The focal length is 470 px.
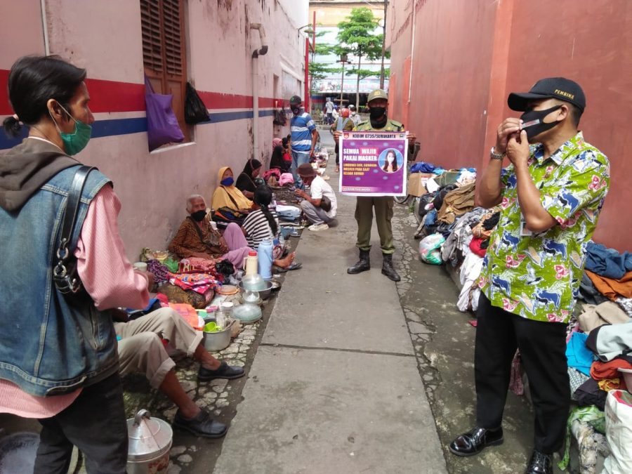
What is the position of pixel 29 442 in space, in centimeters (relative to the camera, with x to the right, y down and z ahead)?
(-143, 103, 233)

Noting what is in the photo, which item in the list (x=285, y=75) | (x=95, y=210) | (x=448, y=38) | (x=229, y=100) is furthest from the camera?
(x=285, y=75)

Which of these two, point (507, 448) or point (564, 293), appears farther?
point (507, 448)

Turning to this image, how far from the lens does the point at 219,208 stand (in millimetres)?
6152

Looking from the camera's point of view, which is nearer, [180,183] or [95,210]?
[95,210]

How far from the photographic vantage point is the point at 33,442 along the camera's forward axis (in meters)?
2.33

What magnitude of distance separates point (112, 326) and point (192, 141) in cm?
486

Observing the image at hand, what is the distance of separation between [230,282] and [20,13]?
2.86 m

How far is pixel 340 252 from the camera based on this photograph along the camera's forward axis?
6301 mm

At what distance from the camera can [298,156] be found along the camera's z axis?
10352 millimetres

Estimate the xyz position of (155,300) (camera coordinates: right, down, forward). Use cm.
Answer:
(-117, 46, 341)

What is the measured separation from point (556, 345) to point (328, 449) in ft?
4.45

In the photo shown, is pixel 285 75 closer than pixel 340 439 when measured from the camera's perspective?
No

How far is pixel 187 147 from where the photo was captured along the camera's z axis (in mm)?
5809

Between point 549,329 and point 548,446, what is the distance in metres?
0.64

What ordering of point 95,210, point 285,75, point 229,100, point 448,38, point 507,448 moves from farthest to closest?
point 285,75 → point 448,38 → point 229,100 → point 507,448 → point 95,210

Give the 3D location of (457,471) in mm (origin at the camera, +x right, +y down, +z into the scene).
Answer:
(772, 1279, 2547)

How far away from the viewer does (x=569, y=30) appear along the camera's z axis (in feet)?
15.5

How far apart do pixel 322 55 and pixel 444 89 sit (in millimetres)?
26498

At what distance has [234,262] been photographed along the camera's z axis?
16.7ft

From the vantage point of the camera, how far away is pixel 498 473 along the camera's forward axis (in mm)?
2527

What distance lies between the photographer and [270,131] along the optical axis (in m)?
11.6

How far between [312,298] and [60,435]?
3156 millimetres
